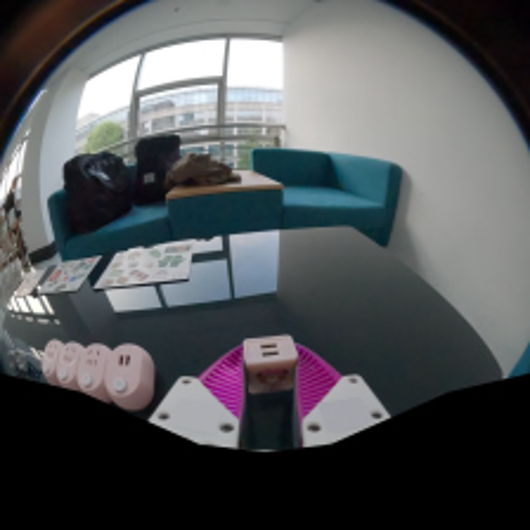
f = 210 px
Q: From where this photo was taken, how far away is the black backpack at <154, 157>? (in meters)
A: Roughly 0.970 metres from the viewpoint.
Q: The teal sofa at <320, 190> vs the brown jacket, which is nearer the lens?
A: That's the brown jacket.
